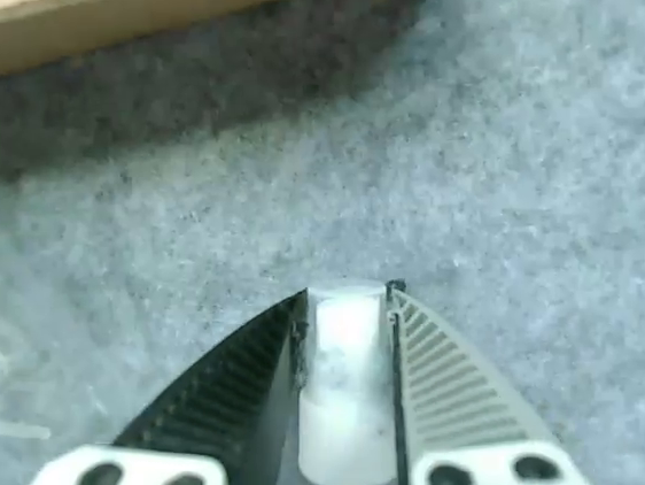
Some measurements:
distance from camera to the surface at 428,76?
Somewhere near 11.1 centimetres.

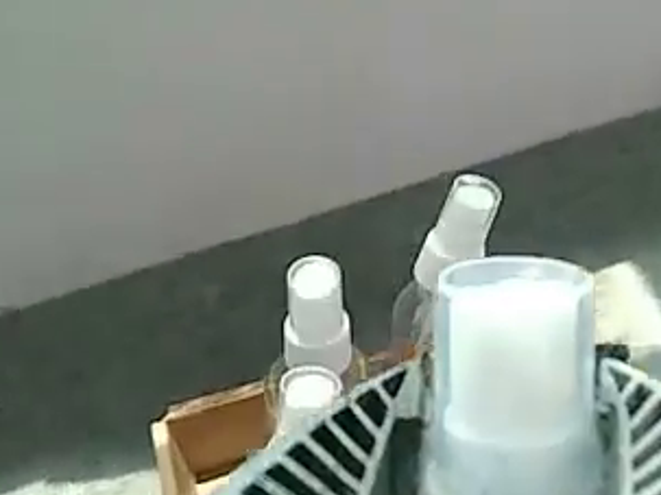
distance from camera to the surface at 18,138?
Somewhere near 45.9 centimetres.

